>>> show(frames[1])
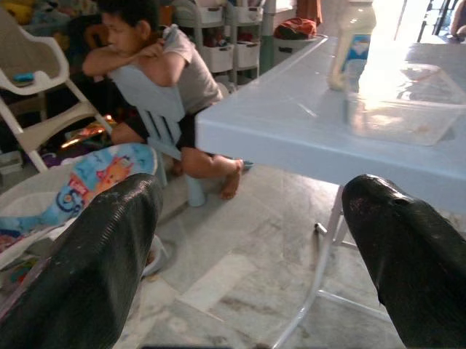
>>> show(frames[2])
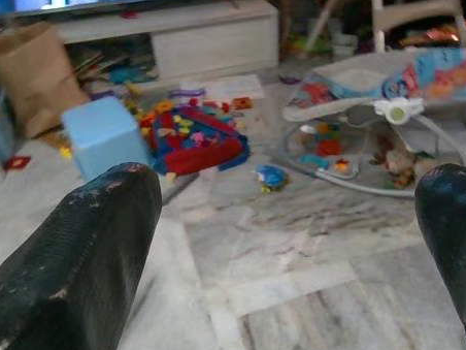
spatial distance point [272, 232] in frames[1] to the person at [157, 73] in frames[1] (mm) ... 746
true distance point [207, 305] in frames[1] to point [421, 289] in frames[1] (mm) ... 987
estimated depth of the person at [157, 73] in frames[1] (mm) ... 906
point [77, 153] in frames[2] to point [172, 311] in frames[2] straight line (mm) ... 589
